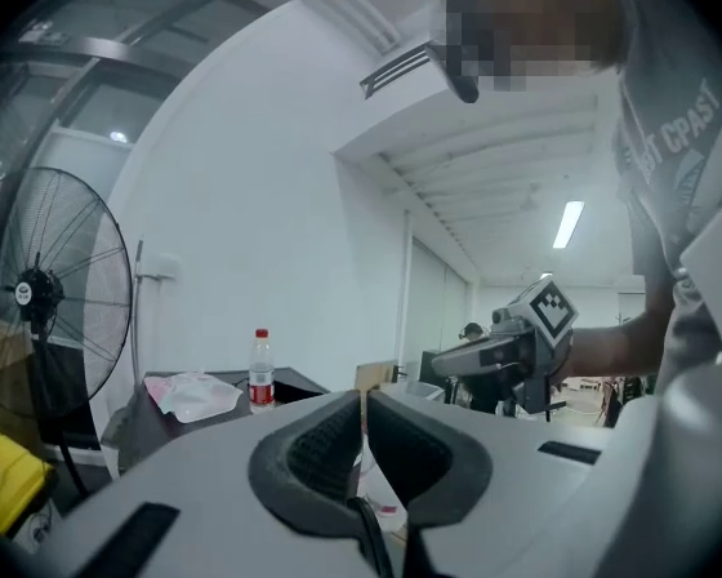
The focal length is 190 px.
Could you estimate how far the point at (x=378, y=142) is from the camera? Round it.
That's 1.2 meters.
How much distance separates the camera from the point at (x=471, y=284)? Round it.
Looks like 4.6 meters.
What is the depth value of the point at (x=373, y=232)? Round it.
It's 1.7 meters away.
Please tell me the depth of the point at (x=350, y=310) as seen from the camera. Round it.
Maybe 1.5 meters.
I need to know: is the point at (x=481, y=259) over 8 meters from the camera?
no
Please report the distance between the lens and the point at (x=468, y=231). Round it.
2.8 meters from the camera.
